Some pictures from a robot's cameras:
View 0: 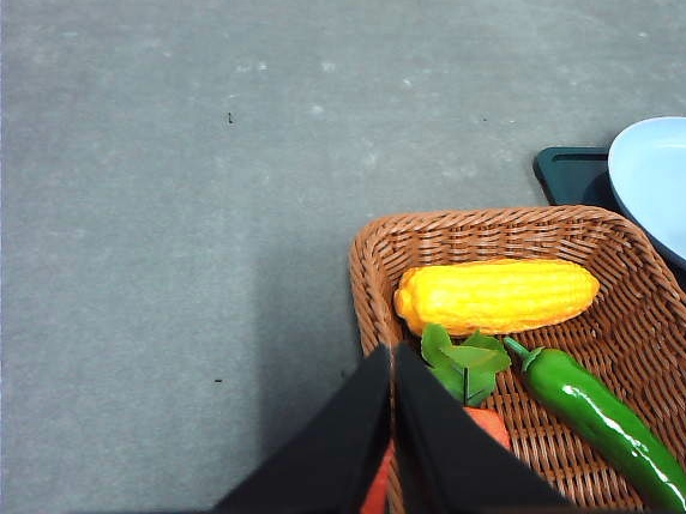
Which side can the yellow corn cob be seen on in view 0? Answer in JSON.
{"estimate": "right"}
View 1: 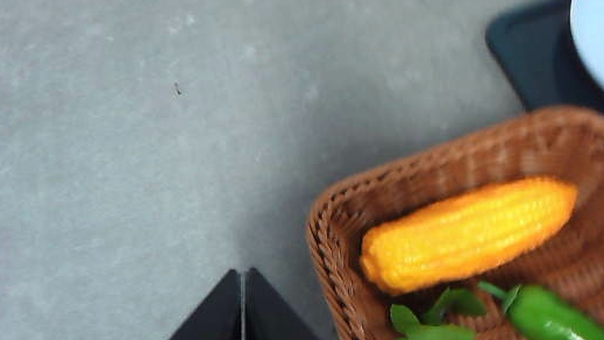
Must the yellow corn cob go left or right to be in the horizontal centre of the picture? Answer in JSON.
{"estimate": "left"}
